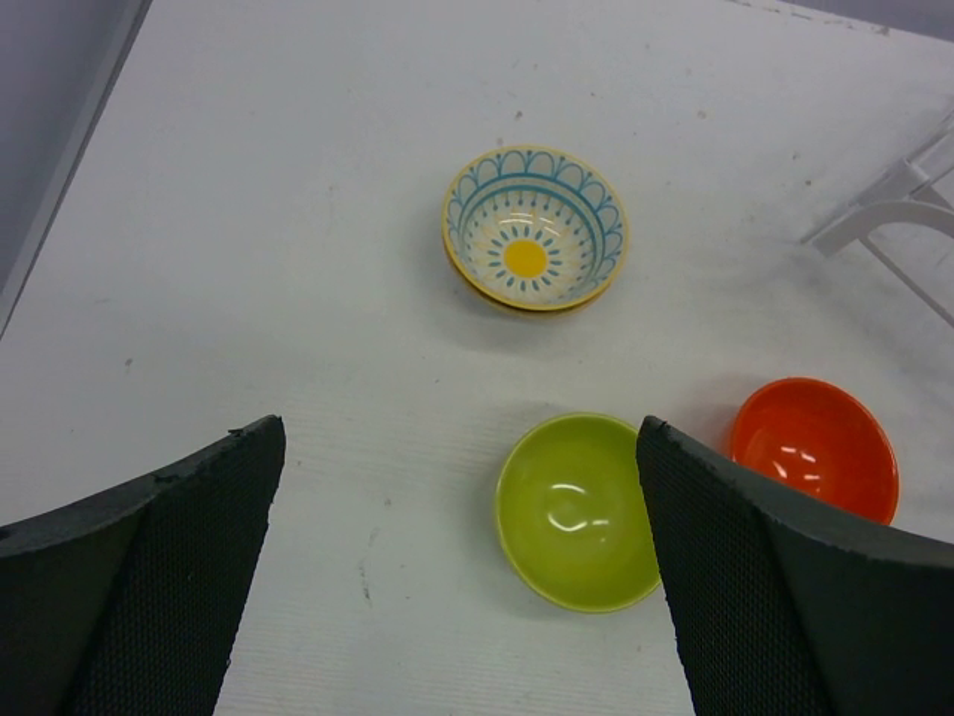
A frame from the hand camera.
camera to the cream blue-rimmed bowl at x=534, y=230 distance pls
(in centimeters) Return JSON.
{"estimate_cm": 42.2}
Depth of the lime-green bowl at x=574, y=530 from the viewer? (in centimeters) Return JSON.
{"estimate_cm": 36.4}
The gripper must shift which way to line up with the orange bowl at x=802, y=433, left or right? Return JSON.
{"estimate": "right"}
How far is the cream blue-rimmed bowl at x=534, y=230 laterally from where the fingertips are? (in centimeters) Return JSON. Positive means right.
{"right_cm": 4.5}
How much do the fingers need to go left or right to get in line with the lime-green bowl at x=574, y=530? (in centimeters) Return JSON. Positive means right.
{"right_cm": 6.4}
